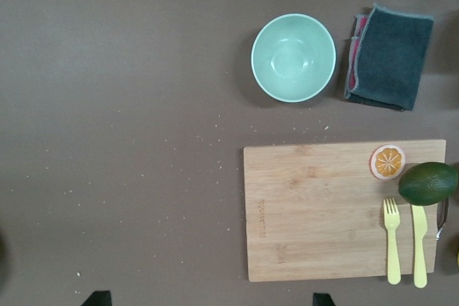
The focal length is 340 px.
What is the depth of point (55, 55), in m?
0.530
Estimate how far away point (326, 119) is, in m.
0.551
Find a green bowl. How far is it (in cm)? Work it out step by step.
Location: (293, 52)
Edge pixels: (263, 88), (324, 27)
Apparent size = sqrt((324 - 263)^2 + (88 - 27)^2) = 86 px
True size ≈ 11.8 cm
Distance = focal length * true size / apparent size = 340 * 11.8 / 86 = 46.7 cm
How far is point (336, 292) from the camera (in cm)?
61.7
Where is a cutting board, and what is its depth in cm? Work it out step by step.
Location: (315, 219)
Edge pixels: (344, 143), (349, 277)
Apparent size = sqrt((349 - 344)^2 + (277 - 143)^2) = 134 px
True size ≈ 23.7 cm
Distance = focal length * true size / apparent size = 340 * 23.7 / 134 = 60.1 cm
